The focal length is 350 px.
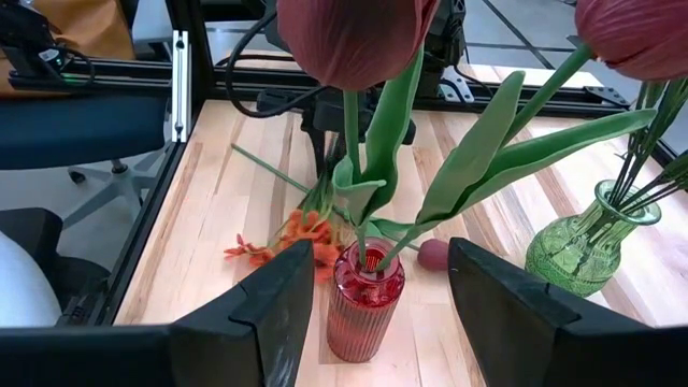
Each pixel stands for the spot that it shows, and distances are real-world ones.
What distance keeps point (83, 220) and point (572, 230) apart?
1.458m

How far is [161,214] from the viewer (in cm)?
39.6

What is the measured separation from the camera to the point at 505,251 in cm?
40.3

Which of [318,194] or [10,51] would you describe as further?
[10,51]

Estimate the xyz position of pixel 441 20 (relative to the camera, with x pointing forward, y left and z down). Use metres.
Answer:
(0.466, -0.123, -0.235)

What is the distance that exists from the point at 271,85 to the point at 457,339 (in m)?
0.474

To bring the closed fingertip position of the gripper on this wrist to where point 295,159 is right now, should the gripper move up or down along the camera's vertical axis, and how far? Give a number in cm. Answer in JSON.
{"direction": "up", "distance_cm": 6.7}

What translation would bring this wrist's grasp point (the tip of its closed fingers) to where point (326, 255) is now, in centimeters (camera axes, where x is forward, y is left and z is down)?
(26.0, 3.6, 4.5)

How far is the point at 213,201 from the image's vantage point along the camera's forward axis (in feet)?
1.361

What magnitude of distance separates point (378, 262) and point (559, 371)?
0.169 meters

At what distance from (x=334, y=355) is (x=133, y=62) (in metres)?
0.564

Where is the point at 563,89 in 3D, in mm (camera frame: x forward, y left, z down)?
(647, -401, -198)

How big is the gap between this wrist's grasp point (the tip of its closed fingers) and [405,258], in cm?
28.4

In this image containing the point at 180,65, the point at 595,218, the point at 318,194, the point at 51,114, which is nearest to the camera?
the point at 595,218

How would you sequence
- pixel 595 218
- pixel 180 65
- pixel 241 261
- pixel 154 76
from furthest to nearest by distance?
pixel 154 76 → pixel 180 65 → pixel 241 261 → pixel 595 218

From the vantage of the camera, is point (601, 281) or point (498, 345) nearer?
point (498, 345)

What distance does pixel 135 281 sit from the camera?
34.0 centimetres

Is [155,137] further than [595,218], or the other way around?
[155,137]

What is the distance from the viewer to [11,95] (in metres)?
0.923

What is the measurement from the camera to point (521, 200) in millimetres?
462

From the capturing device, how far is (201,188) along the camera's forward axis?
1.402 ft

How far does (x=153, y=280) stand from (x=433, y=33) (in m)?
0.464

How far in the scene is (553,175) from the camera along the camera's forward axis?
50.2 centimetres

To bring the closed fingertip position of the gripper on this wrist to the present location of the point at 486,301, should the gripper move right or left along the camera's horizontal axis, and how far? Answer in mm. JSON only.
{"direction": "right", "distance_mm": 21}

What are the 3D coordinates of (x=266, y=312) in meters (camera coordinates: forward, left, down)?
(0.062, 0.015, 0.021)

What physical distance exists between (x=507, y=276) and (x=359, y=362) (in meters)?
0.265

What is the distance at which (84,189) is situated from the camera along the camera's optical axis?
132.3 centimetres
